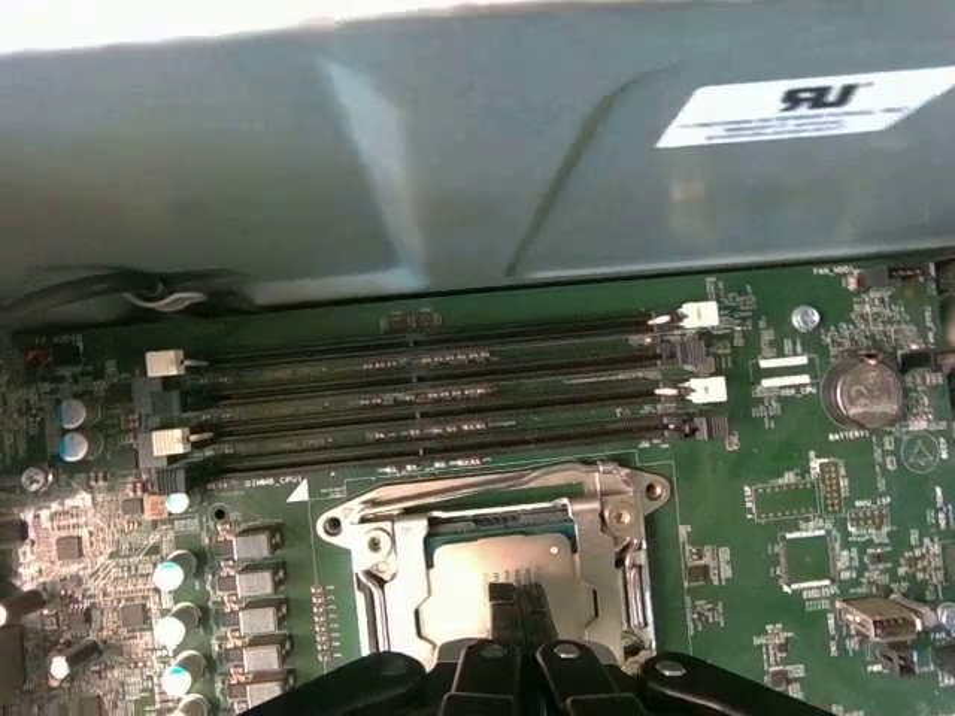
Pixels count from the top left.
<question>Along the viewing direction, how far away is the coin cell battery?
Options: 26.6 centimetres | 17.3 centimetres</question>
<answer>17.3 centimetres</answer>
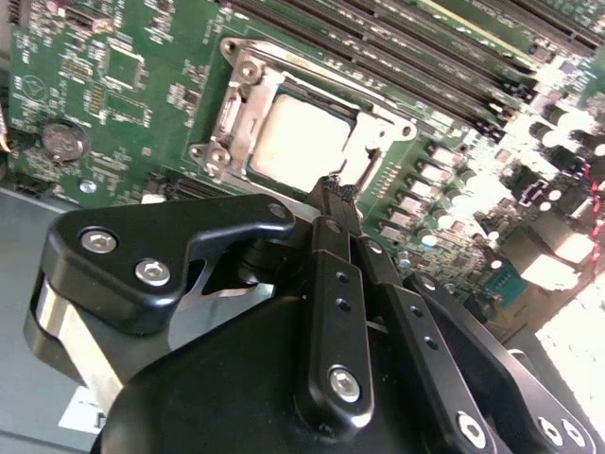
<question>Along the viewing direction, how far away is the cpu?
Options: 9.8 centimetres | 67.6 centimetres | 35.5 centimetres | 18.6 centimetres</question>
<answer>18.6 centimetres</answer>
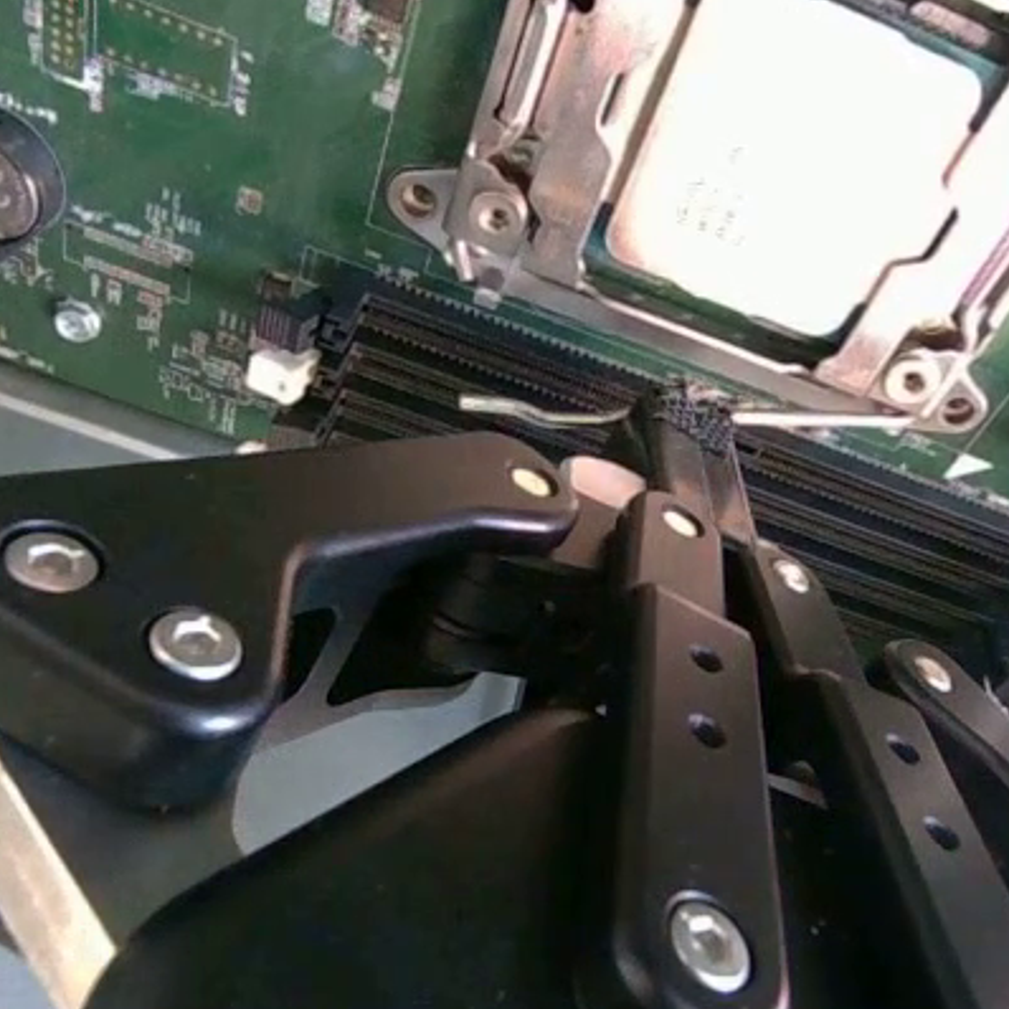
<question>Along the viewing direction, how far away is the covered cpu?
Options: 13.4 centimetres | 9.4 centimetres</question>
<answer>13.4 centimetres</answer>
